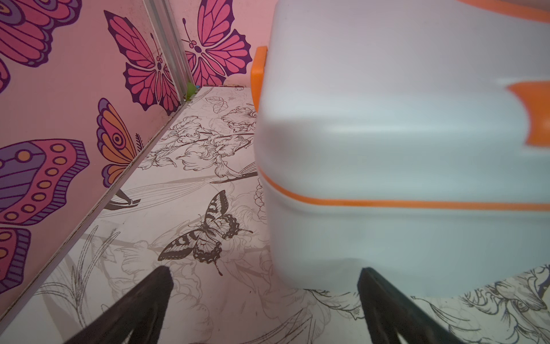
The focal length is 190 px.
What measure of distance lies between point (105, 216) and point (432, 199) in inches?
11.67

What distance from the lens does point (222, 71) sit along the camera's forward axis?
16.82 inches

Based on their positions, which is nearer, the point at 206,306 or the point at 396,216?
the point at 396,216

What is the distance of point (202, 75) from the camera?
0.442 metres

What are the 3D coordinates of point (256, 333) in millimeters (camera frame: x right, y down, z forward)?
(-7, 116, 144)

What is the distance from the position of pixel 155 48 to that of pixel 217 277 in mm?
413

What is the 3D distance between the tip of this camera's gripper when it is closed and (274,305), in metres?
0.080

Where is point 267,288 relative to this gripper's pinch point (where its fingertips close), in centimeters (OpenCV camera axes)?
(0.1, 4.5, 6.9)

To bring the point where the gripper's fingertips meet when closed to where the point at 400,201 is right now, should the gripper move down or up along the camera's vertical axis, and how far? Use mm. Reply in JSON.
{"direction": "up", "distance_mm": 39}

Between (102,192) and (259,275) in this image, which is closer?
(259,275)

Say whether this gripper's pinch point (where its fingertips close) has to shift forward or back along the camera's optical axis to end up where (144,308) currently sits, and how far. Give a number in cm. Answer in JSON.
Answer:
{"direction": "back", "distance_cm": 2.0}

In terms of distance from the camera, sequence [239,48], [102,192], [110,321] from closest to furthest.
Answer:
[110,321] → [102,192] → [239,48]

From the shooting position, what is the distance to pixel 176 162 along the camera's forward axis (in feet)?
0.910

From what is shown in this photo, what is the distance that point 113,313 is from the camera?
66 millimetres

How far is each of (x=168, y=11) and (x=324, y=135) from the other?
1.490 ft

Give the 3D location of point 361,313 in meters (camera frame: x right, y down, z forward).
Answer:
(0.074, 0.104, 0.148)

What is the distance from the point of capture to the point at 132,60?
13.17 inches

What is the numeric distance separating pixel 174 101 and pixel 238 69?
0.161 meters

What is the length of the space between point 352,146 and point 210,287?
0.542ft

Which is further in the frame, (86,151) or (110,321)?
(86,151)

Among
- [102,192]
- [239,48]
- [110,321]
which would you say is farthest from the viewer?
[239,48]

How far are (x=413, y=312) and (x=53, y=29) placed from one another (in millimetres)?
400

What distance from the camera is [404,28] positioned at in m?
0.093

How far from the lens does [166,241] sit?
0.198m

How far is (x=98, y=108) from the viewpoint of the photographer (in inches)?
11.28

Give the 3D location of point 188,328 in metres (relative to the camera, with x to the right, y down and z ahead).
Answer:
(-0.060, 0.116, 0.149)

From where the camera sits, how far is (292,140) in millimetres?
65
